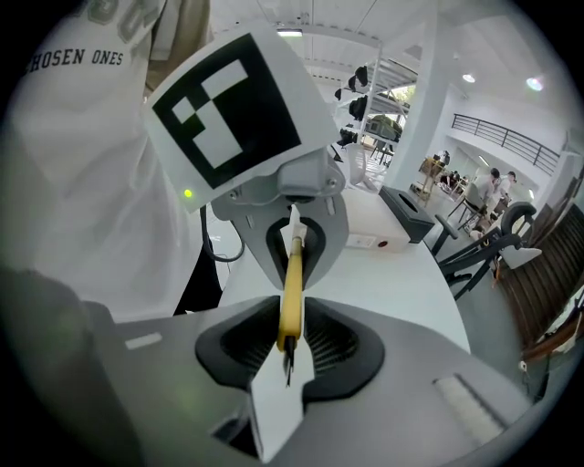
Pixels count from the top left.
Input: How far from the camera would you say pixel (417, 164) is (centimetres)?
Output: About 109.2 centimetres
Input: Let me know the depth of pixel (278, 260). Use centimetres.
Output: About 13.9 centimetres
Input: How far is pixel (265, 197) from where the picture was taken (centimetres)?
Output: About 10.3 centimetres
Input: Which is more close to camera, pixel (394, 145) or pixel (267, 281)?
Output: Pixel (267, 281)
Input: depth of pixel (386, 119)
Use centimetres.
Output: About 106.7 centimetres
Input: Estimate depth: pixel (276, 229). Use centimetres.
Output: About 12.8 centimetres
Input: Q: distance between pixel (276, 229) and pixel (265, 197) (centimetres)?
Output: About 3.6 centimetres
